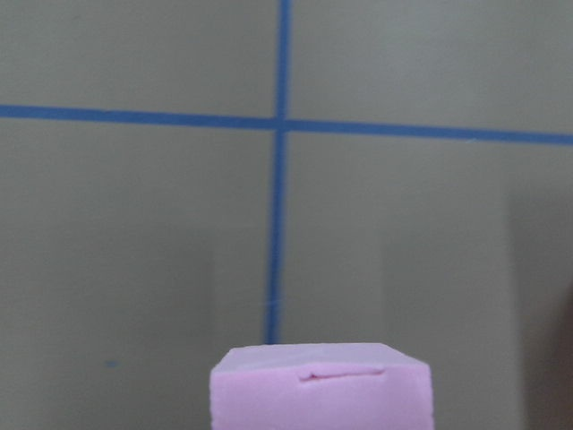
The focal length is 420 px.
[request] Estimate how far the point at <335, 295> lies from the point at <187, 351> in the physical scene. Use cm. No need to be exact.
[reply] Around 11cm
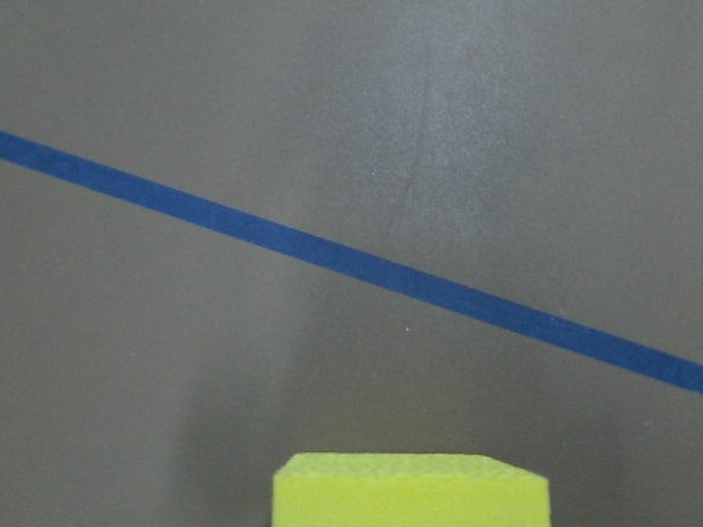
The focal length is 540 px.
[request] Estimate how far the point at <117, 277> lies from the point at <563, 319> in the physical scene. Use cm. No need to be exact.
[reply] Around 15cm
